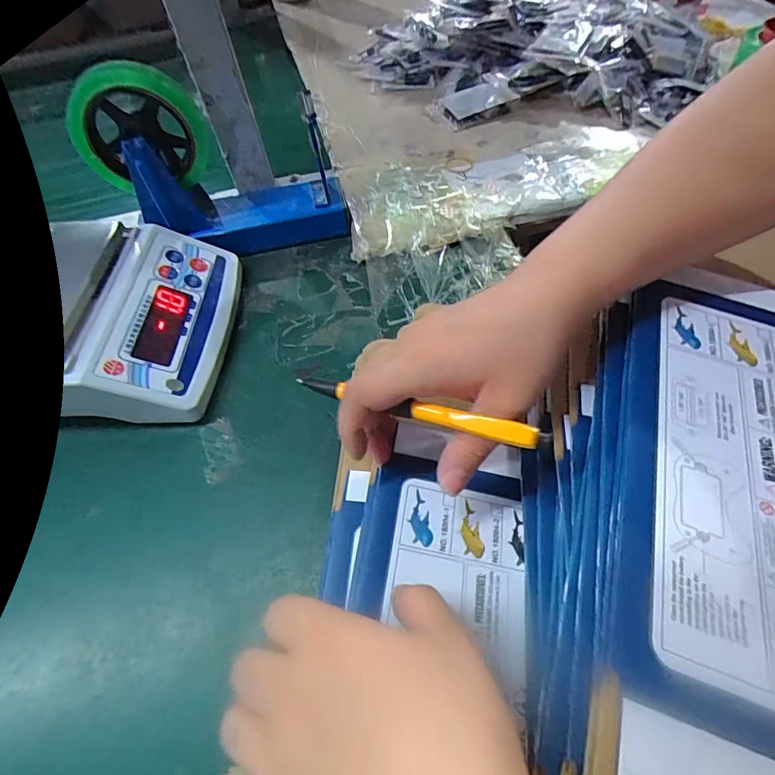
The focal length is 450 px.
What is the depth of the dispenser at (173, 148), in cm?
40.1
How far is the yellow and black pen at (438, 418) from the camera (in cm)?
21.2
